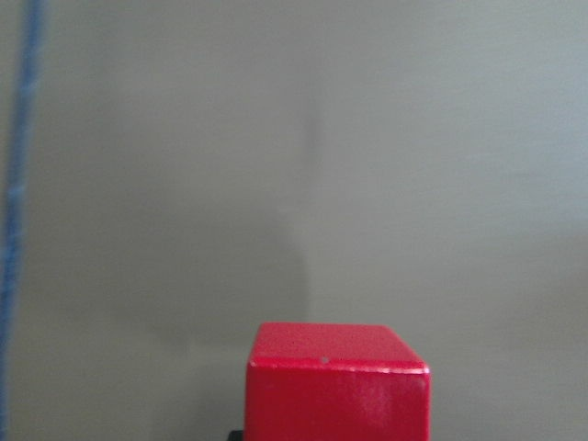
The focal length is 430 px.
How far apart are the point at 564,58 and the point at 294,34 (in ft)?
0.468

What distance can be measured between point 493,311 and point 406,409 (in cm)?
12.8

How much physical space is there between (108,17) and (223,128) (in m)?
0.083

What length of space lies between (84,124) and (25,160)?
0.036 meters

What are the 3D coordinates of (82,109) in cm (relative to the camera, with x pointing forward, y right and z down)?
(22.1, -11.0, -5.8)

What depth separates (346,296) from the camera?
221mm

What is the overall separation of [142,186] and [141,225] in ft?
0.066

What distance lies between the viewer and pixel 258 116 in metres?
0.222

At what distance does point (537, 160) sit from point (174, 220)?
7.56 inches

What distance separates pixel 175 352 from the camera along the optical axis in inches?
8.69

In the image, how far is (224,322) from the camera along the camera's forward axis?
0.221 meters

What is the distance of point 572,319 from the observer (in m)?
0.223

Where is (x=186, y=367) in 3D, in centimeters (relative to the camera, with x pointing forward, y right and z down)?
(22.1, -5.6, 7.5)

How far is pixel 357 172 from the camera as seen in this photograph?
0.222 meters

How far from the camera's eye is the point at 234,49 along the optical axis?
0.726ft

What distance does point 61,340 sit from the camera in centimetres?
22.0

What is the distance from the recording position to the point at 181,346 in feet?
0.724

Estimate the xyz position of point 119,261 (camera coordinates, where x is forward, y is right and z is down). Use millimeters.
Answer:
(221, -90, 20)
